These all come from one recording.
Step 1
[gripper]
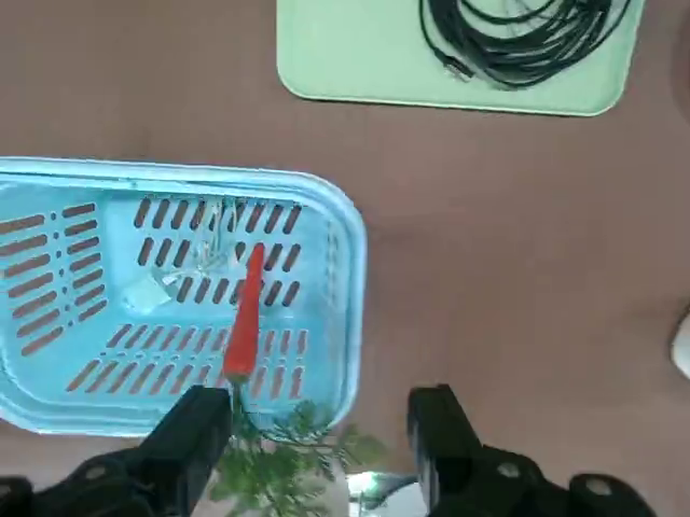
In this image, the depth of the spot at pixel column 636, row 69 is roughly 45.5 cm.
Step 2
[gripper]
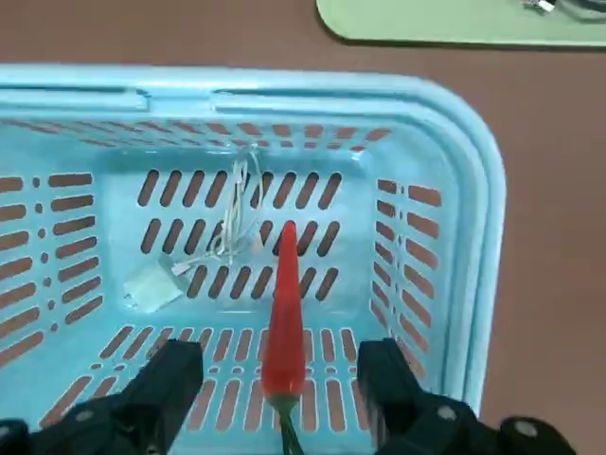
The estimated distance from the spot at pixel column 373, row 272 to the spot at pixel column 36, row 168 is 29.1 cm.
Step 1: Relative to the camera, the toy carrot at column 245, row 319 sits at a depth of 43.4 cm.
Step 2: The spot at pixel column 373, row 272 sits 35.7 cm from the camera.
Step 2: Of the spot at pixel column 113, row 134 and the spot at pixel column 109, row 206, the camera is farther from the spot at pixel column 109, row 206.
